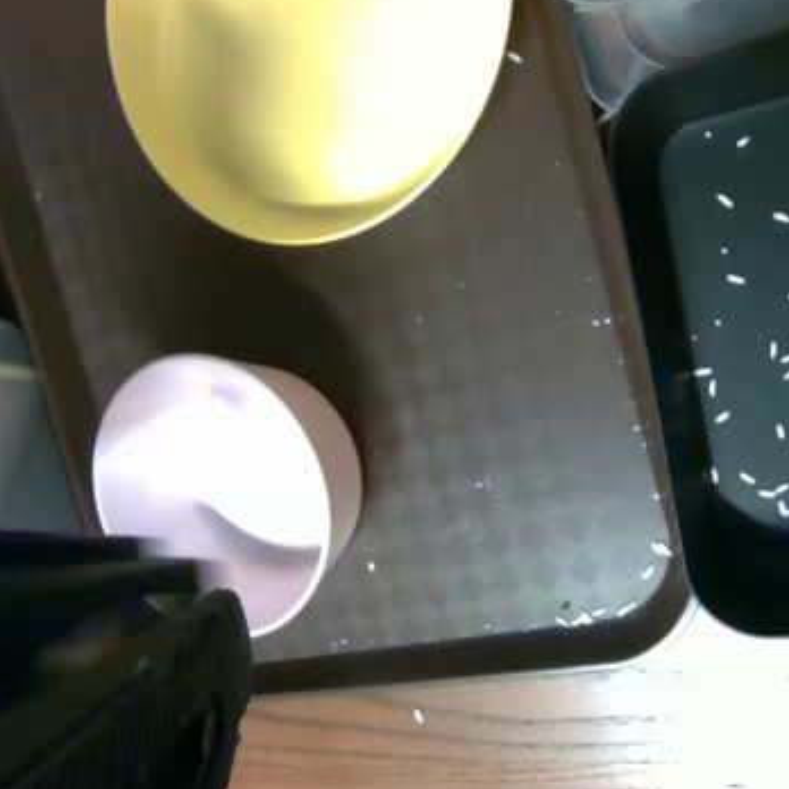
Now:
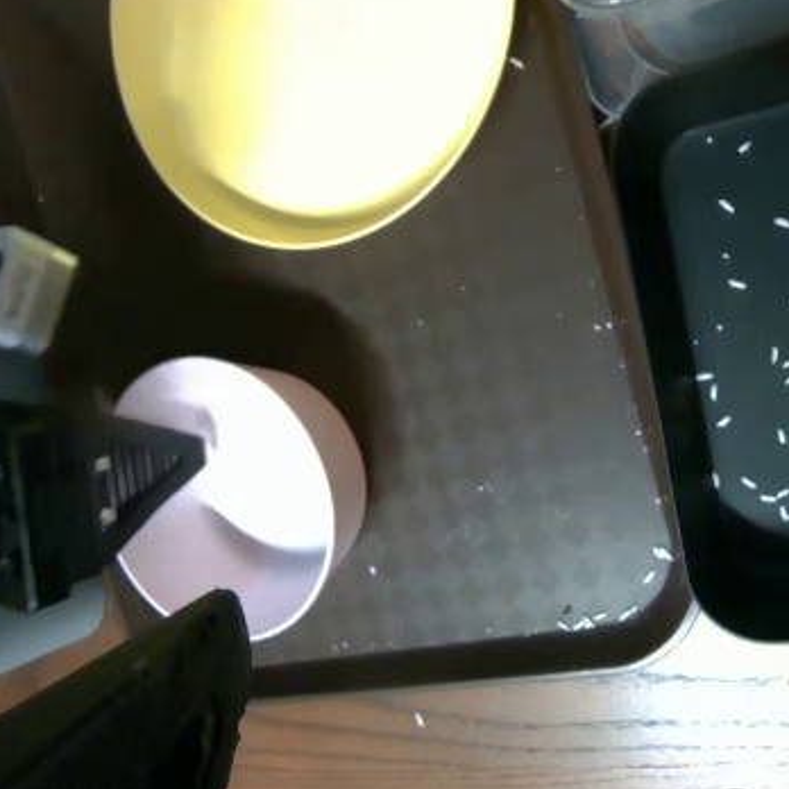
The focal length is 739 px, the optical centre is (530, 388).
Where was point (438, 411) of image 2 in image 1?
[437, 407]
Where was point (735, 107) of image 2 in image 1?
[733, 102]
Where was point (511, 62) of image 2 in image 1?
[509, 56]
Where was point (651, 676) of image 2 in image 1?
[650, 671]
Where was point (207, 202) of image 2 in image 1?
[204, 196]
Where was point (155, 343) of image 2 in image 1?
[152, 339]
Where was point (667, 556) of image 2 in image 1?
[666, 552]
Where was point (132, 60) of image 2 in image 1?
[129, 55]
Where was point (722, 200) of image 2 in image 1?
[720, 195]
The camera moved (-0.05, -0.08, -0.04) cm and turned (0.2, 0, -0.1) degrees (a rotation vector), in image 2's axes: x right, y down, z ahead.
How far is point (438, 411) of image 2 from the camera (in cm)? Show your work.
Same point in image 1: (437, 407)
Lens distortion: small
Without the rotation = (437, 407) rotated by (-0.2, 0, 0.1) degrees = (437, 409)
Parallax in y = 409 − 411 = -2 px, too small to triangulate
Estimated depth ≈ 31.2 cm
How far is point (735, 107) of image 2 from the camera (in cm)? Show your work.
Same point in image 1: (733, 102)
Lens distortion: small
Without the rotation = (733, 102) rotated by (-0.2, 0, 0.1) degrees = (733, 105)
Parallax in x = 733 − 735 = -2 px, too small to triangulate
Estimated depth ≈ 25.6 cm
